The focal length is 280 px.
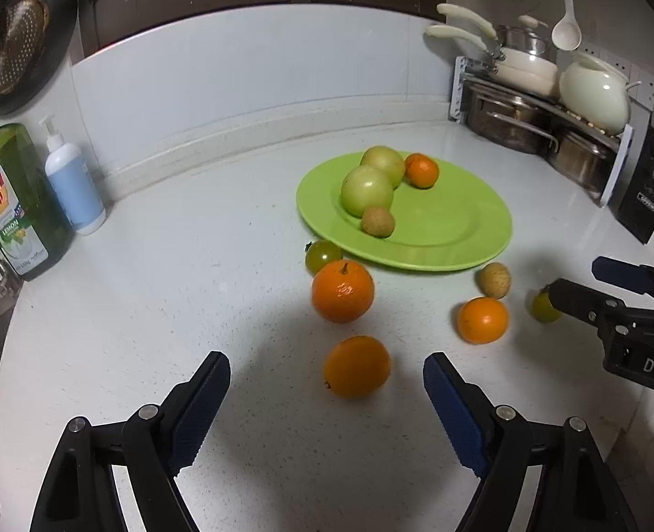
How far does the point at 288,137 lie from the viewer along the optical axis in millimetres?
436

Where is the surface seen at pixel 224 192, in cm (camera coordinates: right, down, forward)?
(-12.5, -9.1, 32.2)

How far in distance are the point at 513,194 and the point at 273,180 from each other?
1.037 feet

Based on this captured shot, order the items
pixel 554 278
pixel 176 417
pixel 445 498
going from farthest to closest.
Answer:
pixel 554 278 → pixel 445 498 → pixel 176 417

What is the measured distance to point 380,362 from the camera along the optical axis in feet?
0.444

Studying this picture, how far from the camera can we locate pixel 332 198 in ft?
0.901

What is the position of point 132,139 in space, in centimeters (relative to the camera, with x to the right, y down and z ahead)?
(-29.3, -19.6, 32.0)

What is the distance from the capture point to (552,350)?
5.99 inches

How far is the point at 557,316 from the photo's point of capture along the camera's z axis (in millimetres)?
158

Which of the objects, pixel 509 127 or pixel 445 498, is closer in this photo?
pixel 445 498

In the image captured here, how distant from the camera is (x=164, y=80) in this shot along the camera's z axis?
0.292 meters

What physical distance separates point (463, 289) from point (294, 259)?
0.137m

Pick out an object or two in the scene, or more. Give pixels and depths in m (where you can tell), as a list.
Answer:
- green plate [458, 229]: 0.244 m
- pot rack [540, 119]: 0.384 m
- brown fruit [494, 279]: 0.180 m
- black knife block [650, 188]
- pump bottle [73, 183]

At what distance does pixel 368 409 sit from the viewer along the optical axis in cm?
14.0

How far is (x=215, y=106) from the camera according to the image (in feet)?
1.180

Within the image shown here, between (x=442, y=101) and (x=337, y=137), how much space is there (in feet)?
1.019

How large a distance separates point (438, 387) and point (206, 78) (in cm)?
45.6

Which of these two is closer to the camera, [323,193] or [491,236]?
[491,236]
